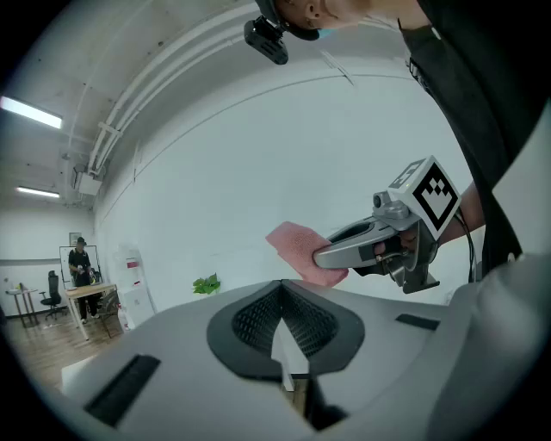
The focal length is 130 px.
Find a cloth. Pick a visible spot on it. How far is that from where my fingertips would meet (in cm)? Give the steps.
Where the fingertips would meet: pixel (286, 277), depth ~ 11.0 cm
Cloth: pixel (295, 242), depth ~ 17.9 cm
Forward = object depth - fingertip depth = 17.9 - 11.0 = 6.9 cm
Right of the fingertips ~ 1.7 cm
Down from the fingertips ~ -1.9 cm
Total distance = sqrt(forward**2 + right**2 + down**2) = sqrt(6.9**2 + 1.7**2 + (-1.9)**2) = 7.4 cm
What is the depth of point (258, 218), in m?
0.721
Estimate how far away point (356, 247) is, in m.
0.139
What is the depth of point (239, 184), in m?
0.762
